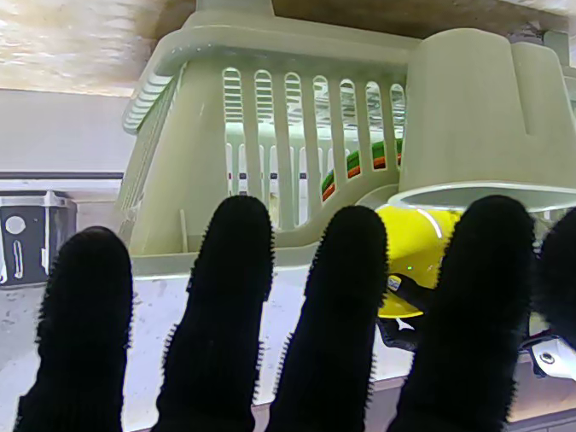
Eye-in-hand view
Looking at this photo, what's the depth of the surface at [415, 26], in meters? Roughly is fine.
~0.41 m.
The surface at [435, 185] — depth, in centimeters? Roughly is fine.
~27 cm.
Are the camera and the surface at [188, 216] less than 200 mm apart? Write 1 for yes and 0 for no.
0
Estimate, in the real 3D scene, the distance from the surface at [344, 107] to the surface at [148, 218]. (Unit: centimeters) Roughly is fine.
~15 cm.
